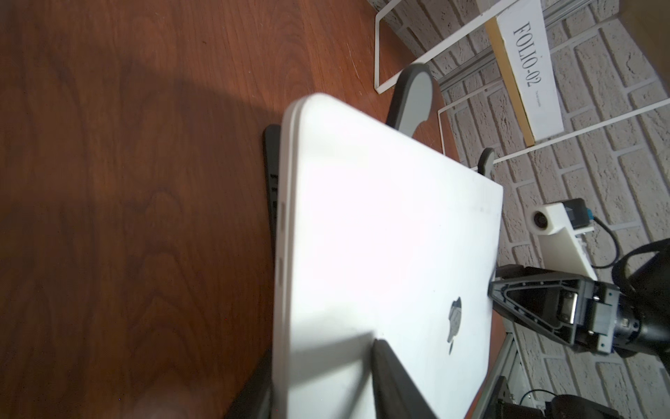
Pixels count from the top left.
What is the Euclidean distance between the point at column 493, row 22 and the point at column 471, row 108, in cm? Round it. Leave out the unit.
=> 53
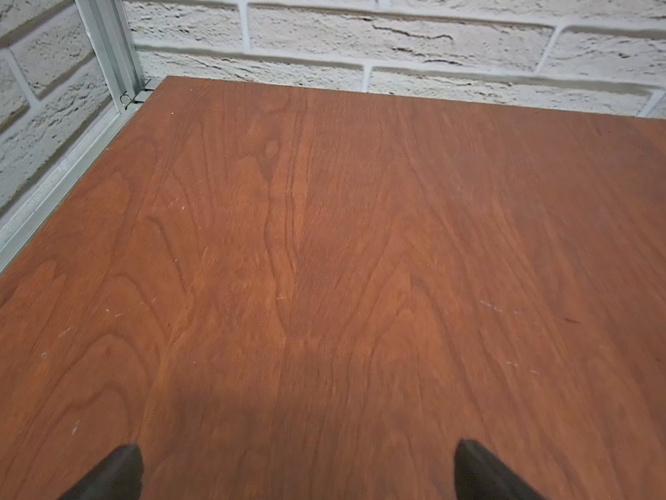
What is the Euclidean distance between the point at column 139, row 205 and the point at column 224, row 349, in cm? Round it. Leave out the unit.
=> 14
